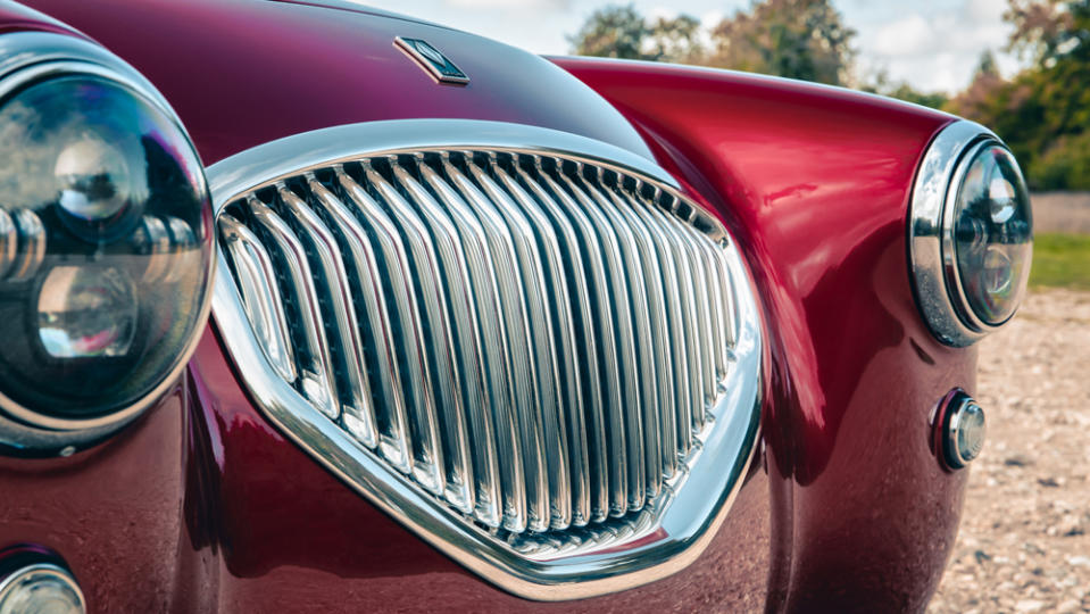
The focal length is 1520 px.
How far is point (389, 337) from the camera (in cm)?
111.5
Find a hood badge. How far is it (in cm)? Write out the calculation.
Location: (431, 60)
Edges: (396, 36), (468, 82)
Apparent size = √((468 - 396)² + (82 - 36)²) = 85 px
Actual size ≈ 7.3 cm
Distance = focal length × actual size / apparent size = 1520 × 7.3 / 85 = 130.5 cm
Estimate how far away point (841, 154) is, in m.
1.428
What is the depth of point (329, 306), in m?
1.107
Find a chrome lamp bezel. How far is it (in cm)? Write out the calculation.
Location: (940, 233)
Edges: (942, 342), (949, 124)
Apparent size = √((949 - 942)² + (342 - 124)²) = 218 px
Actual size ≈ 19.8 cm
Distance = focal length × actual size / apparent size = 1520 × 19.8 / 218 = 138.1 cm
